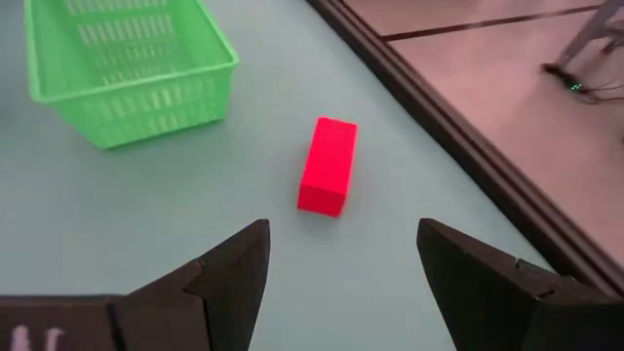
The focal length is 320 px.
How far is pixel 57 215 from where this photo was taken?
7.14 inches

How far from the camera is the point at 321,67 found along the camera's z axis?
0.30m

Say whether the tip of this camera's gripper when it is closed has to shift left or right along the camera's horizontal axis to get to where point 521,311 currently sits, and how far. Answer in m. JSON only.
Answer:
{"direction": "right", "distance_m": 0.029}

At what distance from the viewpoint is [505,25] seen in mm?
2309

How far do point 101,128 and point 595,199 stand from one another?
178.6 centimetres

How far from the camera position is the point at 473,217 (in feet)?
0.71

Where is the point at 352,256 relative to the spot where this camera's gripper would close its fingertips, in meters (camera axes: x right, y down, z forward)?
(0.012, 0.029, 0.080)

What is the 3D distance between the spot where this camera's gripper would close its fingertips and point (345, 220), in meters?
0.10

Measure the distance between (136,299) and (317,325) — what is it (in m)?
0.14

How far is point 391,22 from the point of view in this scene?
2.12 meters

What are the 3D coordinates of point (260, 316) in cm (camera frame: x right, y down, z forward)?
(-2.7, 7.2, 16.3)

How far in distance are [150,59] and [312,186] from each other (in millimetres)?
207

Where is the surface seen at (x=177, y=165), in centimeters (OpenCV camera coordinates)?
(-9.2, -0.8, 21.3)

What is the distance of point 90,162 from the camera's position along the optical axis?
205 millimetres

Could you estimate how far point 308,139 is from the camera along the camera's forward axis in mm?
241

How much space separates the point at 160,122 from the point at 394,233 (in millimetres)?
169

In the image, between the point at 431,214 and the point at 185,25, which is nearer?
the point at 431,214

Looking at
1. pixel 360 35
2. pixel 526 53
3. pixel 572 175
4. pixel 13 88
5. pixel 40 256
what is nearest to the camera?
pixel 40 256

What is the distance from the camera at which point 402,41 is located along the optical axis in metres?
1.99

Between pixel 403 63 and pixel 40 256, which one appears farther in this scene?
pixel 403 63

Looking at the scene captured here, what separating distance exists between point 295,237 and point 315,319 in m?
0.05

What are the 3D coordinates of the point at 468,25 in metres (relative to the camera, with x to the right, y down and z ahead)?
(1.095, -1.069, 2.227)

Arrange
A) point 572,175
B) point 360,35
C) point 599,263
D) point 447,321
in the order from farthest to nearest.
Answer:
1. point 572,175
2. point 360,35
3. point 599,263
4. point 447,321

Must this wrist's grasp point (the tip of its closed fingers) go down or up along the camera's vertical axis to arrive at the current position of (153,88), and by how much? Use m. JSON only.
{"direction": "up", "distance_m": 0.070}

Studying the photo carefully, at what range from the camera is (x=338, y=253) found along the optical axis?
189mm

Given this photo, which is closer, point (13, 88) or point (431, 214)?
point (431, 214)

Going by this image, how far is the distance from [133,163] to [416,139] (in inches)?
8.23
